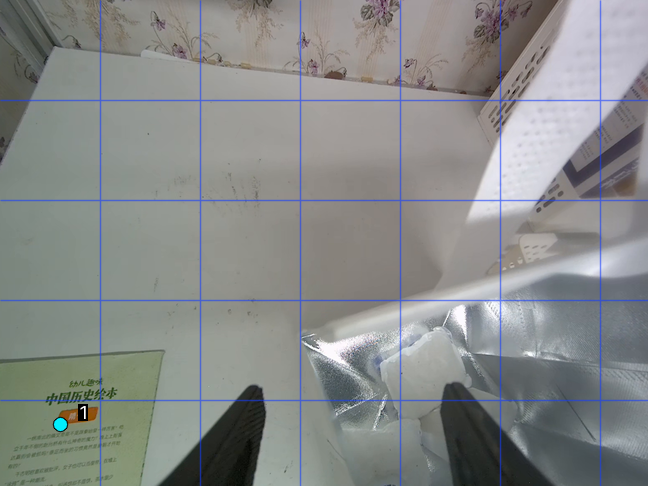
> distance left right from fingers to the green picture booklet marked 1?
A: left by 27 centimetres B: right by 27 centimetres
A
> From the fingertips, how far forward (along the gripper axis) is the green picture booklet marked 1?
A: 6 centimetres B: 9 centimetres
B
